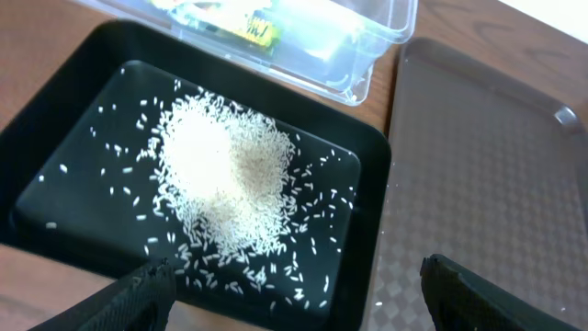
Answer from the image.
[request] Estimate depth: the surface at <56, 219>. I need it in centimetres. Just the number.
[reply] 21
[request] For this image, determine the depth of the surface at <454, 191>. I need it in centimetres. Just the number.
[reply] 33
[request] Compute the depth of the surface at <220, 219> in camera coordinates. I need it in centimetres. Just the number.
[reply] 25
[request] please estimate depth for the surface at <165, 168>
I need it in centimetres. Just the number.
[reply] 25
